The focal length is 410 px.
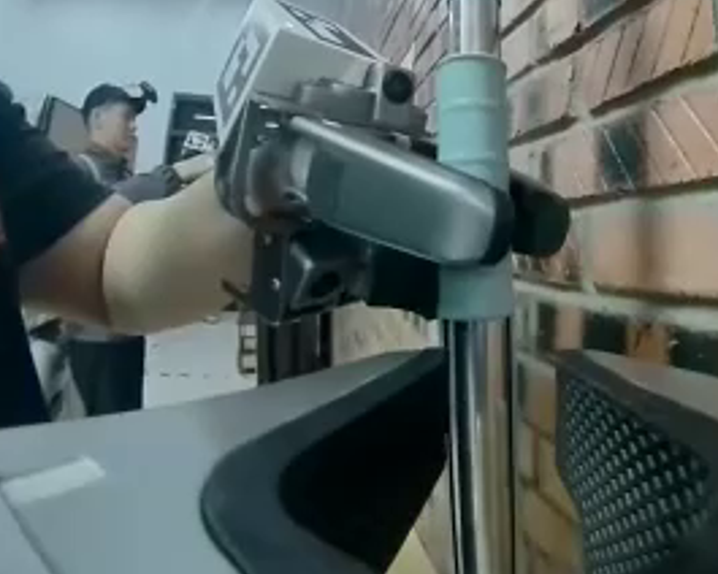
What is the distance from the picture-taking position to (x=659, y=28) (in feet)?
0.498

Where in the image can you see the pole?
(483, 556)

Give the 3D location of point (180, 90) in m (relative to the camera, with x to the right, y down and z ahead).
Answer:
(-2.279, -2.177, 4.653)

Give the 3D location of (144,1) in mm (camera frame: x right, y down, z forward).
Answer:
(-2948, -3236, 4348)

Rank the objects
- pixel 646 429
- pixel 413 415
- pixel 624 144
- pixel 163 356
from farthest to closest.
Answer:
pixel 163 356, pixel 624 144, pixel 413 415, pixel 646 429

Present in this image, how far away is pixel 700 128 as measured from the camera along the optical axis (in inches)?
5.58

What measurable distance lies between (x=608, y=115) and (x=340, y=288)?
0.197m

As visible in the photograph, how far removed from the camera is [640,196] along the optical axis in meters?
0.192

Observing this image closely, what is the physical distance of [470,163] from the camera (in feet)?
0.425

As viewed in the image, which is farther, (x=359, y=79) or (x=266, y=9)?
(x=359, y=79)

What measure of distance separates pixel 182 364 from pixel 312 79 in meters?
4.072

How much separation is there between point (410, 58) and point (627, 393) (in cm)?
83.8

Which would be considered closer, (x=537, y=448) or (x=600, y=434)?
(x=600, y=434)

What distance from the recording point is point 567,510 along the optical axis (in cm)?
29.6

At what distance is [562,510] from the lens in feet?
0.996

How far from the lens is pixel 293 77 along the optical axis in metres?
0.180

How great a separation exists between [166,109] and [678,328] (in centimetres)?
556.0

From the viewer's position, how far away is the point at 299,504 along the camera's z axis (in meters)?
0.075
